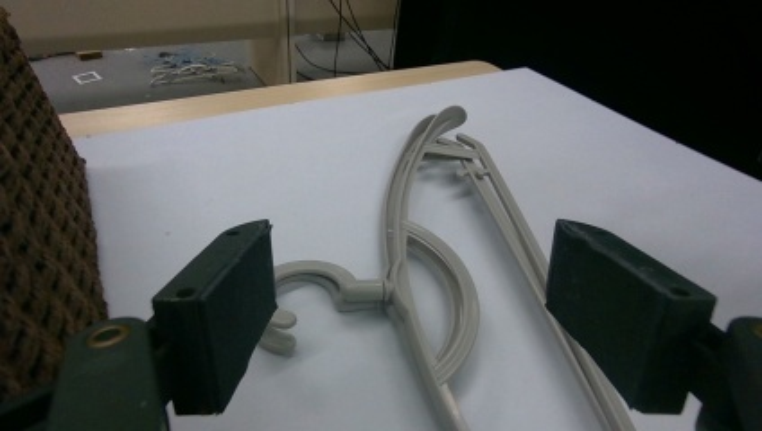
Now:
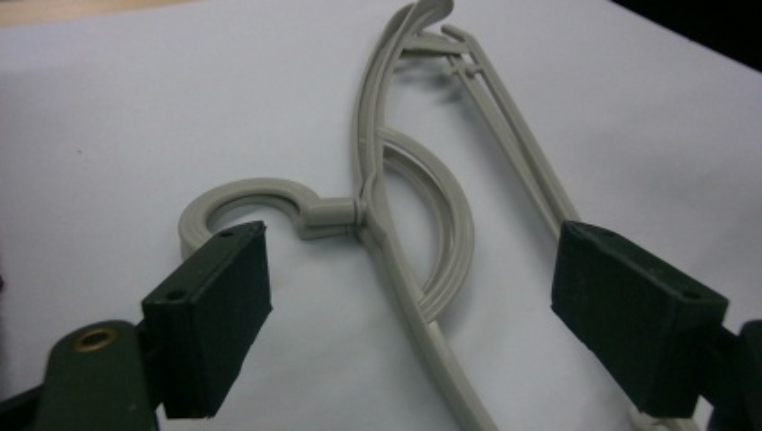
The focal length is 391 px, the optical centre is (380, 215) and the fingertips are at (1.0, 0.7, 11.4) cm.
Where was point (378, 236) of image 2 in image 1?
[401, 312]
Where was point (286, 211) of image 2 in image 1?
[328, 288]
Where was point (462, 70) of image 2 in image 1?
[473, 173]
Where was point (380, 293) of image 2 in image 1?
[402, 361]
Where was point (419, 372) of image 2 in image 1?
[432, 428]
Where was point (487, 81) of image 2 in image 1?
[493, 182]
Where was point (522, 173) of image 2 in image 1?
[519, 259]
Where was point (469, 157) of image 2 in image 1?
[478, 245]
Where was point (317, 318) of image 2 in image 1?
[349, 378]
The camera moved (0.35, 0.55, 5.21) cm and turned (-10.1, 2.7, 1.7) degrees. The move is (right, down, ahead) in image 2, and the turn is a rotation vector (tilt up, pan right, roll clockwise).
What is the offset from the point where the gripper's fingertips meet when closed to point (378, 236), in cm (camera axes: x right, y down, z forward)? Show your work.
Same point in image 1: (401, 312)
Lens distortion: small
With the camera's turn undone = (401, 312) rotated by (10.1, -2.7, -1.7) degrees = (384, 241)
Parallax in x = 384 - 378 = 6 px, too small to triangulate
Estimated depth ~ 19.4 cm
Right of the camera = (x - centre x) * depth / focal length = (378 - 380) * 19.4 / 391 = -0.1 cm
Down from the camera = (y - centre y) * depth / focal length = (236 - 215) * 19.4 / 391 = 1.0 cm
Offset = (right, down, depth) - fingertips = (-0.1, 1.0, 19.4) - (1.0, 0.7, 11.4) = (-1.1, 0.3, 8.0) cm
Between the fingers? no
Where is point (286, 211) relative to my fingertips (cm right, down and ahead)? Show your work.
Same point in image 1: (328, 288)
Lens distortion: small
With the camera's turn undone = (328, 288) rotated by (10.1, -2.7, -1.7) degrees = (311, 220)
Parallax in x = 311 - 286 = 25 px
Pixels from centre = 311 - 380 = -69 px
Depth = (focal length * move right - pixels from centre * move ahead) / parallax = (391 * 0.35 - (-69) * 5.21) / 25 = (136.85 - (-359.49)) / 25 = 496.34 / 25 = 19.9 cm
Right of the camera = (x - centre x) * depth / focal length = (286 - 380) * 19.9 / 391 = -4.8 cm
Down from the camera = (y - centre y) * depth / focal length = (211 - 215) * 19.9 / 391 = -0.2 cm
Offset = (right, down, depth) - fingertips = (-4.8, -0.2, 19.9) - (1.0, 0.7, 11.4) = (-5.8, -0.9, 8.5) cm
Between the fingers? no
